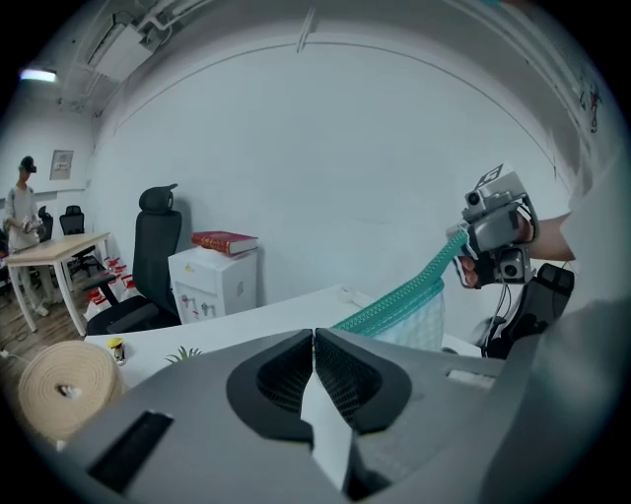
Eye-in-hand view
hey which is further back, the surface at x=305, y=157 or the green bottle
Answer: green bottle not found
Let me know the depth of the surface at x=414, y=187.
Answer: roughly 59.5 centimetres
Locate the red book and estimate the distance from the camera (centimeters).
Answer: x=226, y=242, 52.7 centimetres
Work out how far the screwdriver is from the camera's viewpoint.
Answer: no screwdriver visible
